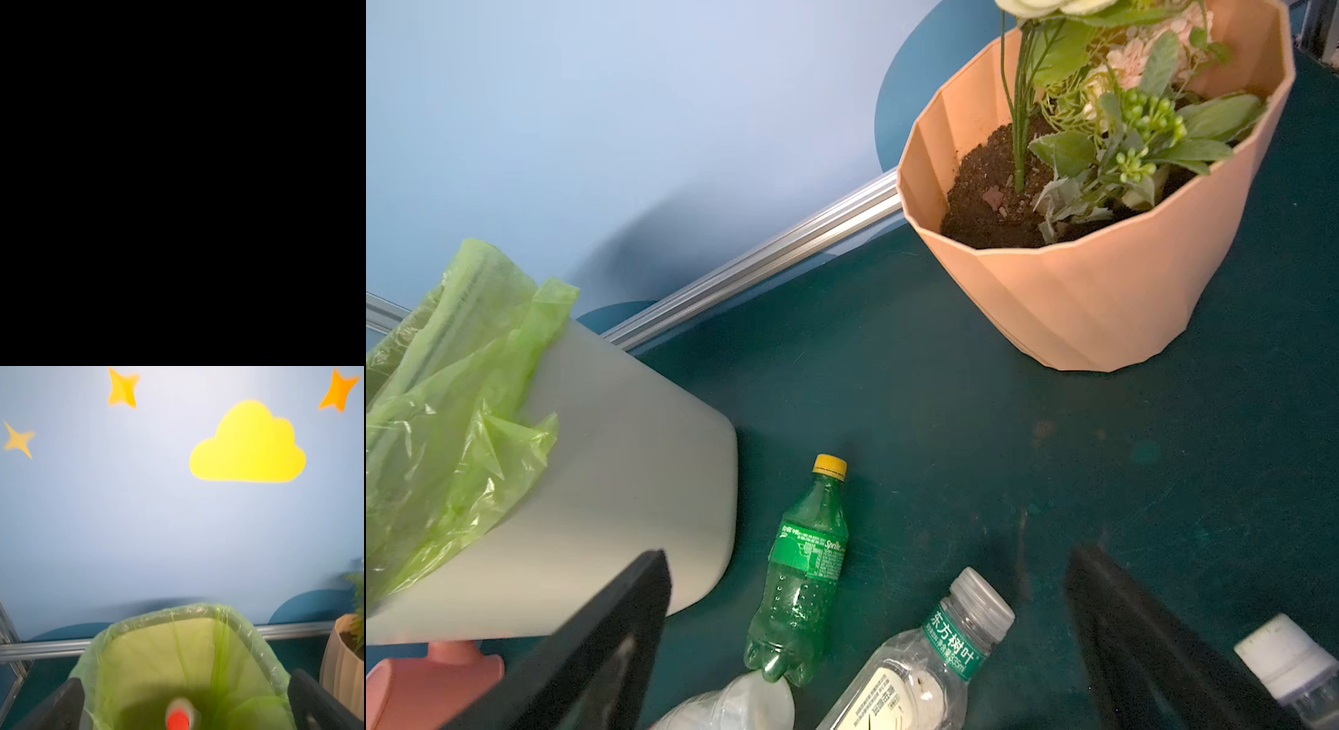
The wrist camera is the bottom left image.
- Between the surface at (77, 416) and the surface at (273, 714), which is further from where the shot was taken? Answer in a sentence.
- Seen from the camera, of the surface at (273, 714) and the surface at (77, 416) the further one is the surface at (77, 416).
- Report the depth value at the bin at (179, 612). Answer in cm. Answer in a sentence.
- The range from the camera to the bin at (179, 612) is 33.6 centimetres.
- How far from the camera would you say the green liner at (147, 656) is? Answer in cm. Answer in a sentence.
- Relative to the camera, the green liner at (147, 656) sits at a depth of 34.2 centimetres.
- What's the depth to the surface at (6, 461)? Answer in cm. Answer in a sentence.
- The surface at (6, 461) has a depth from the camera of 36.0 centimetres.
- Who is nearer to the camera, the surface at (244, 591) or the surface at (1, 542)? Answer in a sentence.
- Of the surface at (244, 591) and the surface at (1, 542), the lower depth value goes to the surface at (1, 542).
